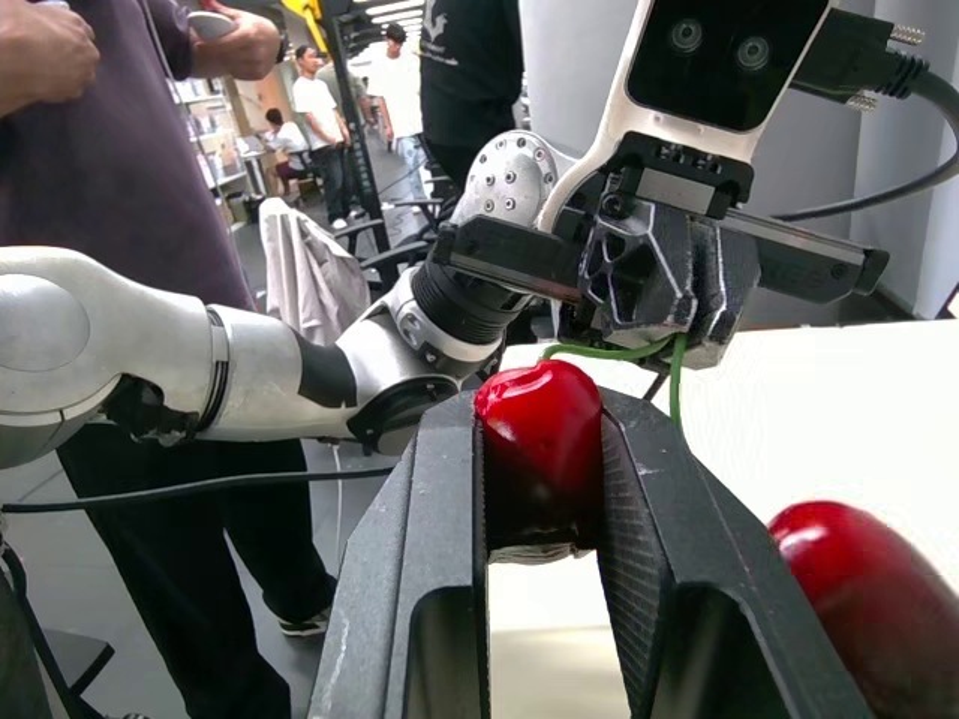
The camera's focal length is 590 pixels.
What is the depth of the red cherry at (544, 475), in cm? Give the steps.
Physical size ≈ 2.6 cm
Endpoints: (534, 365), (551, 544)
Size in the image = √((551 − 534)² + (544 − 365)²) = 180 px
Depth = focal length × physical size ÷ size in the image = 590 × 2.6 ÷ 180 = 8.5 cm
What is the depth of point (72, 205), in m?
0.638
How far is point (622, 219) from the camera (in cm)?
15.0
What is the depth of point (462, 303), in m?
0.309
